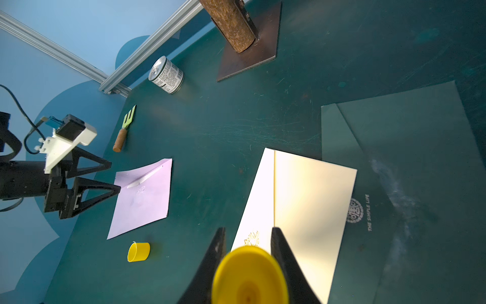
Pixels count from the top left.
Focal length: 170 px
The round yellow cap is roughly 3.7 cm across.
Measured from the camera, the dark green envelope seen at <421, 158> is 15.1 cm away.
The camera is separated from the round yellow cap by 29.7 cm.
